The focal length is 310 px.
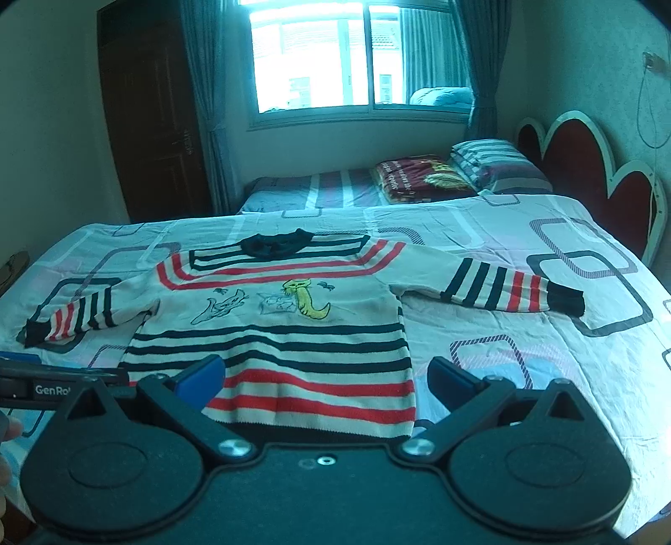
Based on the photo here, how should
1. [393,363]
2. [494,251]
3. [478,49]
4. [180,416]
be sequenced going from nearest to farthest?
[180,416]
[393,363]
[494,251]
[478,49]

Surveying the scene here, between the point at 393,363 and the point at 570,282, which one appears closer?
the point at 393,363

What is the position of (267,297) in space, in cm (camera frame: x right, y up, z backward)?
(-10.3, -2.0, -52.0)

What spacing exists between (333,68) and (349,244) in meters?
1.963

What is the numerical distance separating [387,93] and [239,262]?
304.8cm

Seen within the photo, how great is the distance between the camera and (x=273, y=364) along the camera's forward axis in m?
0.387

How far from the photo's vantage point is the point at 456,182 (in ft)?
5.059

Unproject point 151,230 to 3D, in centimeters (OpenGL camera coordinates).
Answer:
(-54.7, 16.9, -84.4)

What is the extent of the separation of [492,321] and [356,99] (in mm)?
2151

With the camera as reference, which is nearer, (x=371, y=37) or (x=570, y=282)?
(x=570, y=282)

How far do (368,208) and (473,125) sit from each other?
1724 mm

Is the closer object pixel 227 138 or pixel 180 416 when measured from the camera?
pixel 180 416

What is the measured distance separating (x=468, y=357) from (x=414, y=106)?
2160 mm

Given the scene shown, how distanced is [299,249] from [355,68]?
1.986 m

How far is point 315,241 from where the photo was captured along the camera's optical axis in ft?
2.214

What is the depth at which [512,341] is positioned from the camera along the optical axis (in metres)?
0.404

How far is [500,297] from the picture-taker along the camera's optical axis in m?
0.484

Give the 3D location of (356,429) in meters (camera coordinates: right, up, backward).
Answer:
(0.030, -0.158, -0.316)

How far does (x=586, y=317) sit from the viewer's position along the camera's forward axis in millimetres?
419

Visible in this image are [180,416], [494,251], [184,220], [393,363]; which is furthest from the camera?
[184,220]

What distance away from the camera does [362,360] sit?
1.316 ft

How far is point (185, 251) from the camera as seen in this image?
66.3 cm

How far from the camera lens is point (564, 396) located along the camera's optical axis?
70 mm
